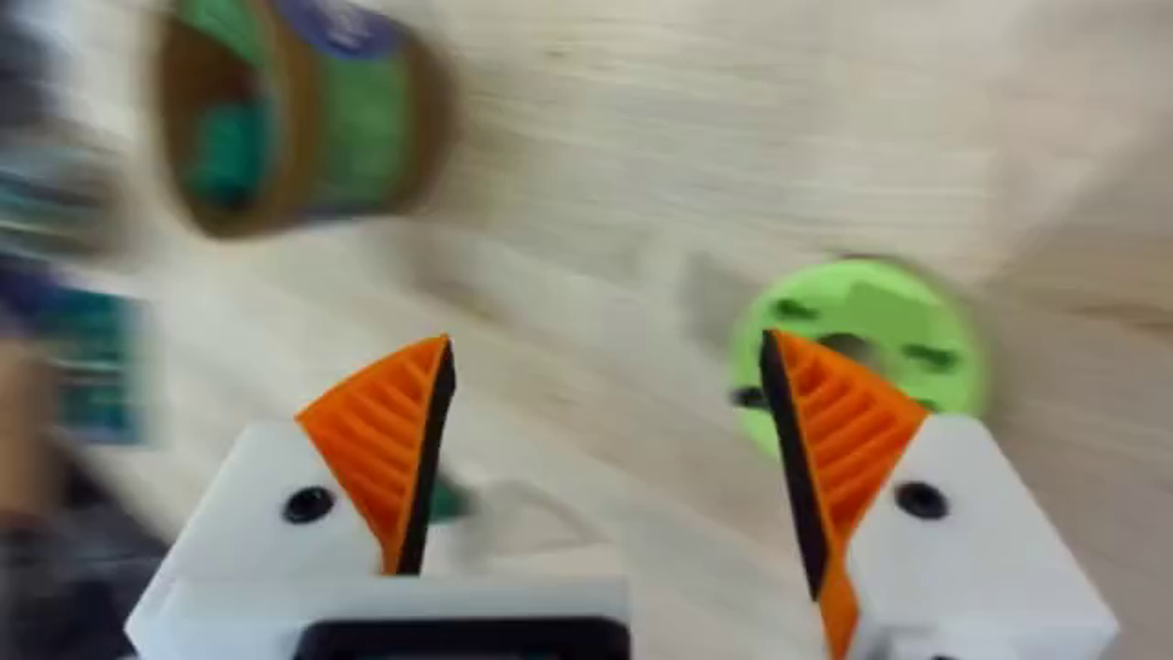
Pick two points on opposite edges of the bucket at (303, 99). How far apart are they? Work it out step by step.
Actual size ≈ 14.8 cm
Edges: (160, 119), (448, 119)
Size in pixels = 448 − 160 = 288 px
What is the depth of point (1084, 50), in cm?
21.7
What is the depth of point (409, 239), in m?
0.399
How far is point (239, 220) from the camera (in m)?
0.330
